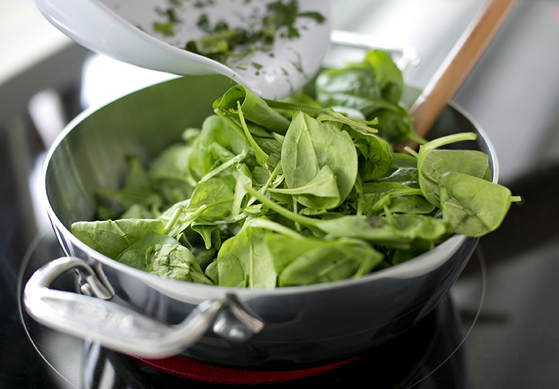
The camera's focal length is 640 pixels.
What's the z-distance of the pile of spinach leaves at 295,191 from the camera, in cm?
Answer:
That's 38.3 centimetres.
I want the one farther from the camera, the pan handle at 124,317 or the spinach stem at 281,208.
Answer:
the spinach stem
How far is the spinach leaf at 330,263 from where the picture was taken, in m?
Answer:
I'd estimate 0.340 metres.
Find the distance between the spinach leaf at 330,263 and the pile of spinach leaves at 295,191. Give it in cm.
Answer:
The distance is about 6.1 centimetres.
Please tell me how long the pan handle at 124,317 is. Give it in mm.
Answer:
About 117 millimetres, I think.
